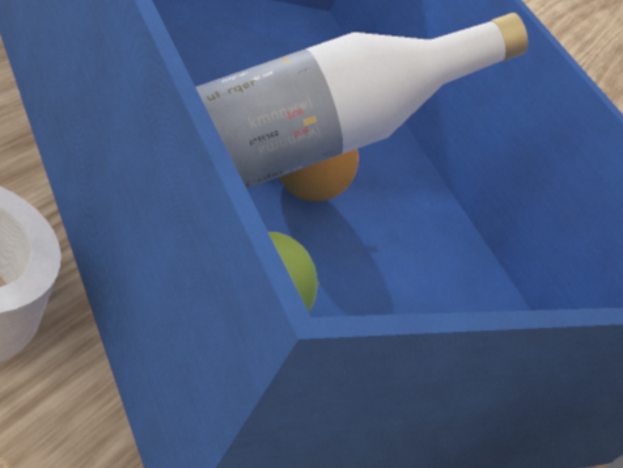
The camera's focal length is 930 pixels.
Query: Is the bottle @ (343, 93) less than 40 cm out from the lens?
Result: no
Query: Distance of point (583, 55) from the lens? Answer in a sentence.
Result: From the viewpoint of this photo, point (583, 55) is 131.9 cm away.
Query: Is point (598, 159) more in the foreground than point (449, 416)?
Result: no
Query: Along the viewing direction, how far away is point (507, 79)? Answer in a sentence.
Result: By my estimate, point (507, 79) is 82.4 cm from the camera.
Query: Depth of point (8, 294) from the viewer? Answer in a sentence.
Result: In this image, the depth of point (8, 294) is roughly 49.9 cm.
